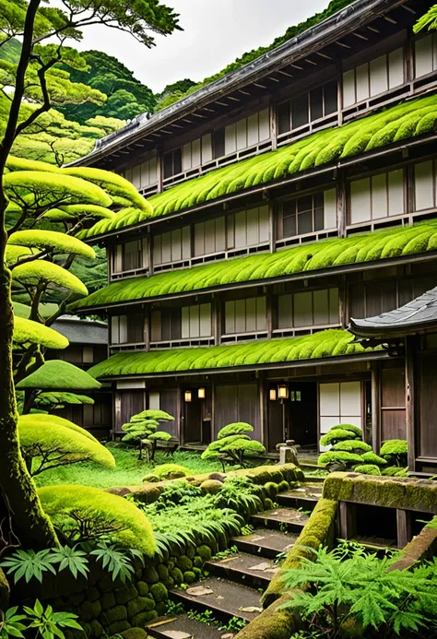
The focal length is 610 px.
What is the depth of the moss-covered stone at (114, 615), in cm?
740.6
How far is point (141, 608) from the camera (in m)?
7.768
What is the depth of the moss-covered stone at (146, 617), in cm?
772.5
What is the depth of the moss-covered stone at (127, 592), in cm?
762.1
